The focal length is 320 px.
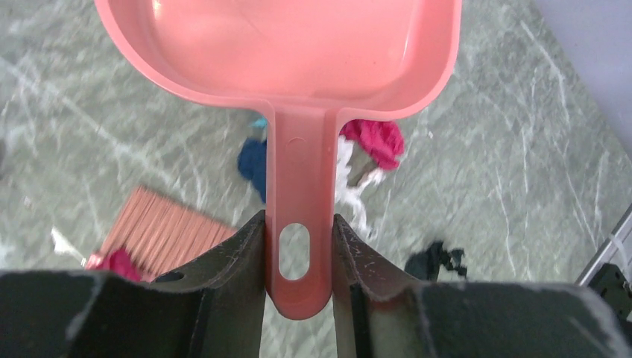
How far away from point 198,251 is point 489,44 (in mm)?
418

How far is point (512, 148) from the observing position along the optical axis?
15.83 inches

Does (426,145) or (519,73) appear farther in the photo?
(519,73)

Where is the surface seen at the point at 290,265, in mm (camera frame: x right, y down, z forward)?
(-24, 81, 308)

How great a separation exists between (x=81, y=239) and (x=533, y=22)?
22.86 inches

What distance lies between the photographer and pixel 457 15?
0.140 meters

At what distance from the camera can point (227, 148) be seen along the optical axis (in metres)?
0.298

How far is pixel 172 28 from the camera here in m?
0.144

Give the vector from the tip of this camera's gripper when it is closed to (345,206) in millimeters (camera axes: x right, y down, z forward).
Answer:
(37, 9, 179)

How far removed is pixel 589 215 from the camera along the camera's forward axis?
43.5 centimetres

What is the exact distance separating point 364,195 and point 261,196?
10.6 centimetres

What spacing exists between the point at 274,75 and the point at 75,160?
0.211 metres

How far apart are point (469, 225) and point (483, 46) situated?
225 millimetres

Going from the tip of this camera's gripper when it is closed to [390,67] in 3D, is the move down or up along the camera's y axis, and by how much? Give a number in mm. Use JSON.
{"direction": "up", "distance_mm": 73}

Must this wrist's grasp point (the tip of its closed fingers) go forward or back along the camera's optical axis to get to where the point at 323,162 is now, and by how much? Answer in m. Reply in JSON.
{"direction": "back", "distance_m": 0.023}

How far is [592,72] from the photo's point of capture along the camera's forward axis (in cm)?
45.4

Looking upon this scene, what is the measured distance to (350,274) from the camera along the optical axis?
0.262 feet

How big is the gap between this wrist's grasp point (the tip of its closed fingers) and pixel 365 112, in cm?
5.5

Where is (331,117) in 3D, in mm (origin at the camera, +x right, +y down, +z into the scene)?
(6, -25, 128)

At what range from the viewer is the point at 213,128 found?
29.6 cm

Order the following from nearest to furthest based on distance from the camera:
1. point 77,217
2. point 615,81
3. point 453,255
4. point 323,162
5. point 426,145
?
point 323,162
point 77,217
point 453,255
point 426,145
point 615,81

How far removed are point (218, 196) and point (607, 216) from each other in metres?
0.523

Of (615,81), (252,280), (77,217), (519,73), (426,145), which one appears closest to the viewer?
(252,280)

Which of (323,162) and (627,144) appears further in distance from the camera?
(627,144)

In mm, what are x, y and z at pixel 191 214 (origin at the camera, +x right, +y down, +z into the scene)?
(-107, 29, 279)

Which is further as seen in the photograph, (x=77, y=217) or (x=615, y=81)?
(x=615, y=81)

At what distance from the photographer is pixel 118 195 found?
26.9cm
